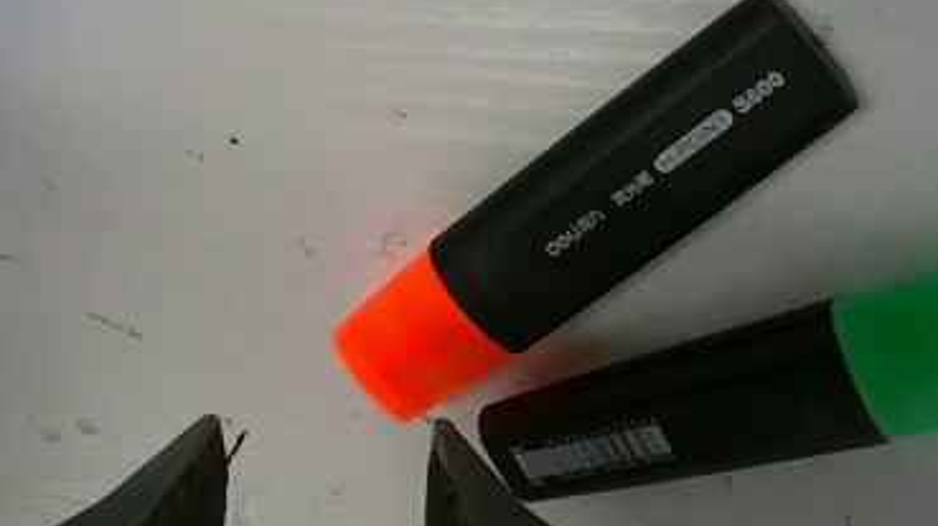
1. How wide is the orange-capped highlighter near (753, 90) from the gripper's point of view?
Maybe 25 mm.
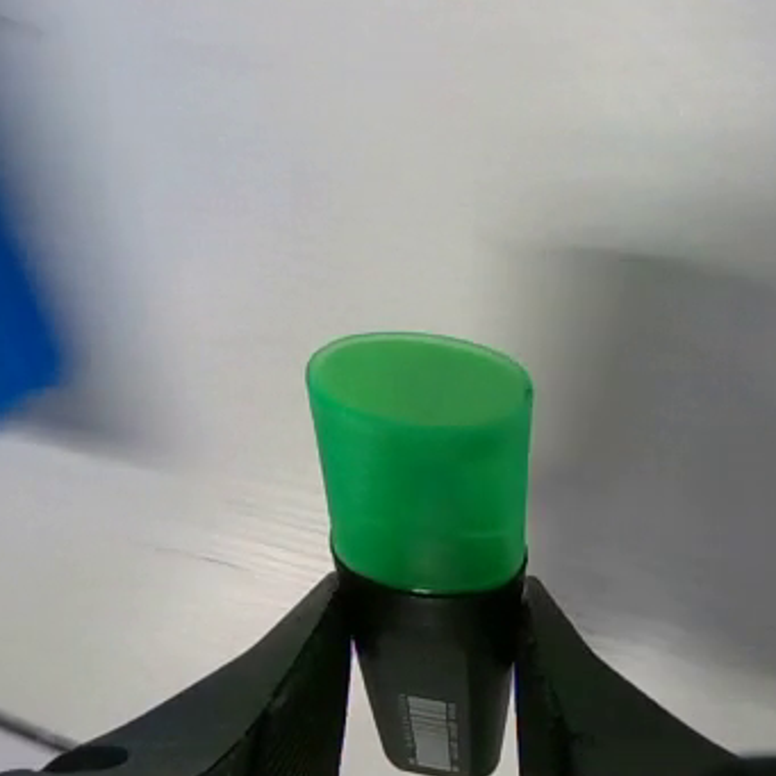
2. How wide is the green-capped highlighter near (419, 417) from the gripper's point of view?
Maybe 26 mm.
